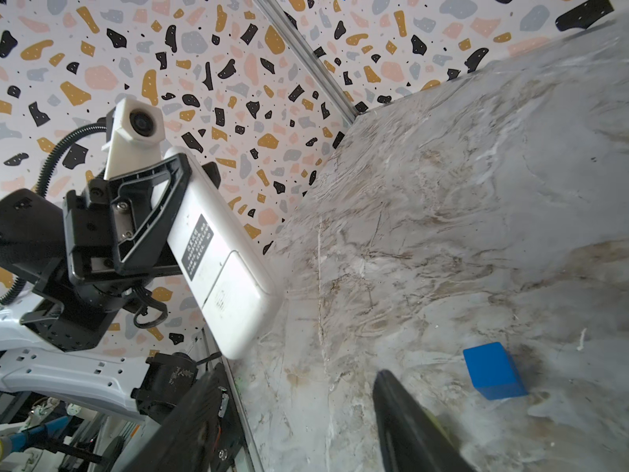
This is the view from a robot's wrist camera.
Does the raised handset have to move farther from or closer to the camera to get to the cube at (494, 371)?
farther

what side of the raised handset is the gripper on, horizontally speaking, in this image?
right

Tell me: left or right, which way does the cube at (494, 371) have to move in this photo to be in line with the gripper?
left

